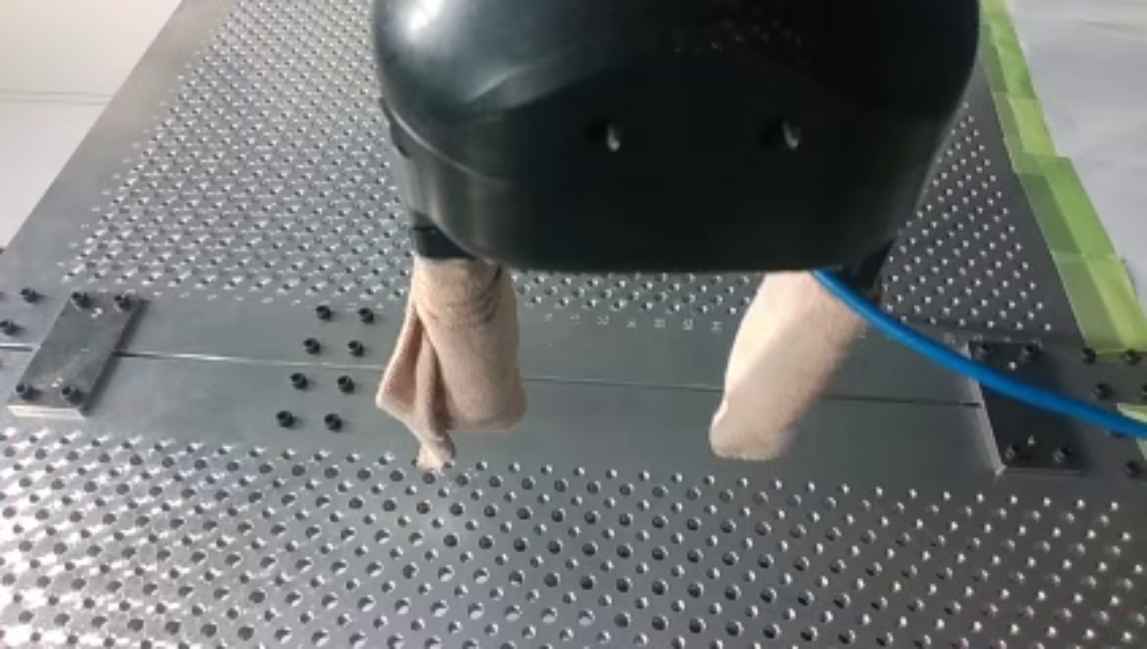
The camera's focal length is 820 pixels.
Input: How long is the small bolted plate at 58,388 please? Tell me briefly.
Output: Around 98 millimetres long.
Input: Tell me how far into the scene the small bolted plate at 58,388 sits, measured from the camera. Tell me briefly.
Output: Around 532 millimetres.
